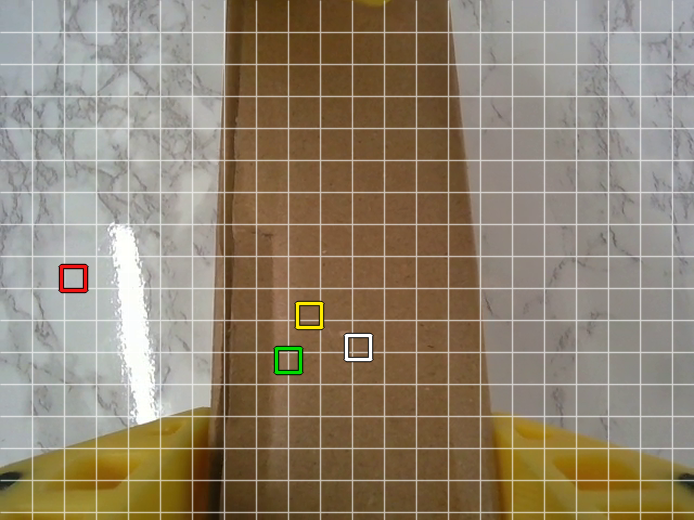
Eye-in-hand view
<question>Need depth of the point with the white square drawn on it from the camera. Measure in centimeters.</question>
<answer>It's about 8.0 cm away.</answer>
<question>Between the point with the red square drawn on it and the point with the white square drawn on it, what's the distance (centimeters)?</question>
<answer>Close to 22.9 cm.</answer>
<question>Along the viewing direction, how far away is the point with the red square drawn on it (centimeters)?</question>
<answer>Close to 24.4 cm.</answer>
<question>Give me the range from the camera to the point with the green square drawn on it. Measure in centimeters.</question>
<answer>I'd say 7.8 cm.</answer>
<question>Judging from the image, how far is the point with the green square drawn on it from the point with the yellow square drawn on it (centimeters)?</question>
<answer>Approximately 0.9 cm.</answer>
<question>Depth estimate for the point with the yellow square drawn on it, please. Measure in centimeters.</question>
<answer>About 8.1 cm.</answer>
